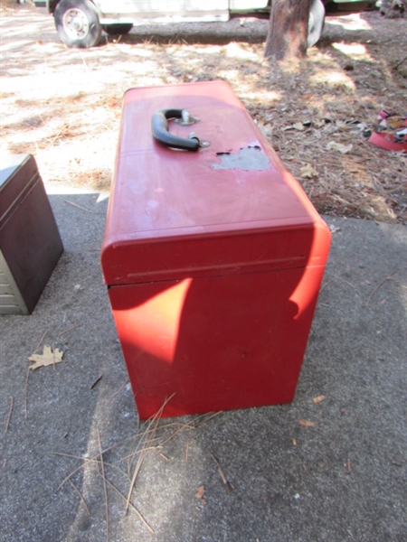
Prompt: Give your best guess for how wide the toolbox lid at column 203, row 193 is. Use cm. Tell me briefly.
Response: My estimate is 21.7 centimeters.

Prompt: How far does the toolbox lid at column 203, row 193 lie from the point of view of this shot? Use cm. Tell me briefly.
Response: Somewhere near 62.3 centimeters.

